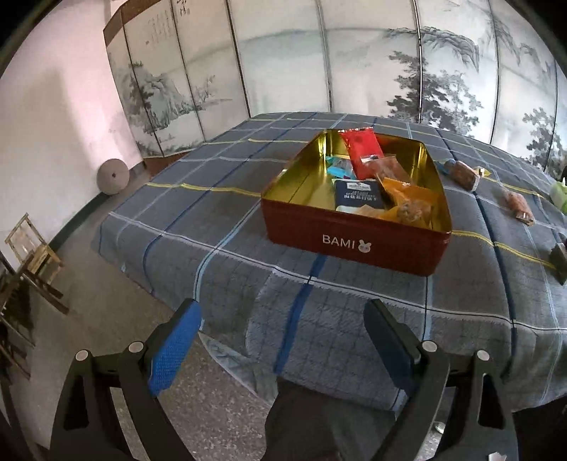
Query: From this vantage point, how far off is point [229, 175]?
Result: The distance from the camera to point [229, 175] is 358 mm.
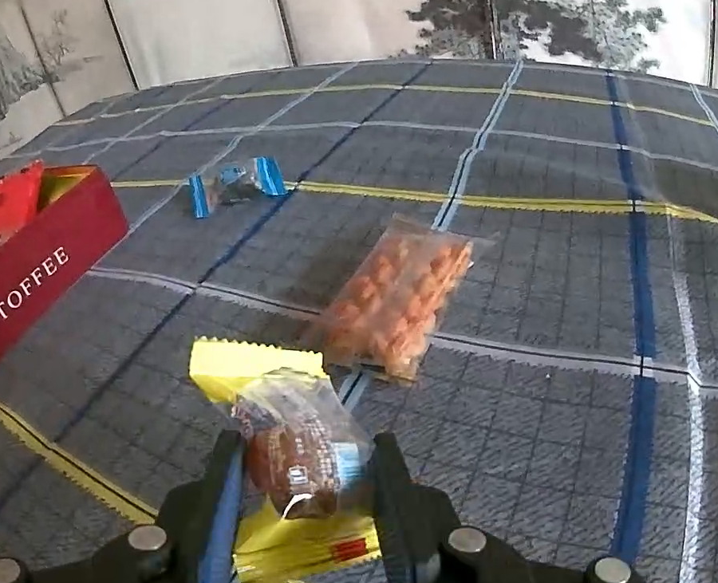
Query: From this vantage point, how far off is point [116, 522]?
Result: The distance from the camera to point [116, 522] is 141 mm.
